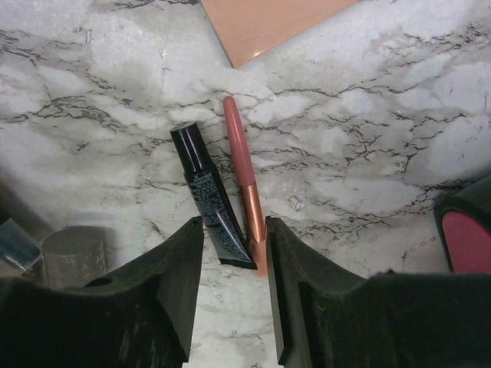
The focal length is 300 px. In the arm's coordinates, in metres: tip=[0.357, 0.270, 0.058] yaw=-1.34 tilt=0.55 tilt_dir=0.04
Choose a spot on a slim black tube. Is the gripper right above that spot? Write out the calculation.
Slim black tube: pixel (202, 175)
Going straight down, the gripper lands at: (232, 203)
Gap right in the image ≈ -0.016 m
Gap up in the image ≈ 0.019 m
Image right, in the arm's axes = (cos(yaw), sin(yaw)) = (cos(-1.34), sin(-1.34)) = (0.229, -0.973)
Image up, in the arm's axes = (-sin(yaw), cos(yaw)) = (0.973, 0.229)
Move = gap right × image right + gap up × image up = -0.016 × (0.229, -0.973) + 0.019 × (0.973, 0.229) = (0.015, 0.020) m
Goal = tip + move = (0.357, 0.270) + (0.015, 0.020) = (0.372, 0.290) m
Length of the move = √(0.015² + 0.020²) = 0.025 m
Lined up (within 0.02 m)? 0.025 ≥ 0.02, so no
